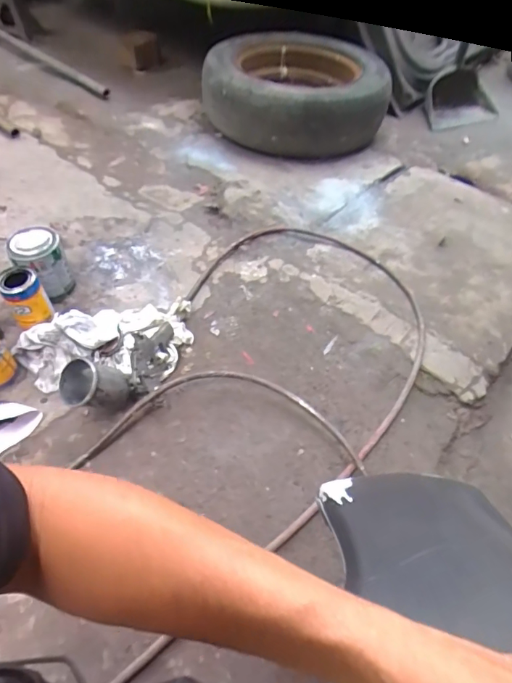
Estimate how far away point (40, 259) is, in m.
0.900
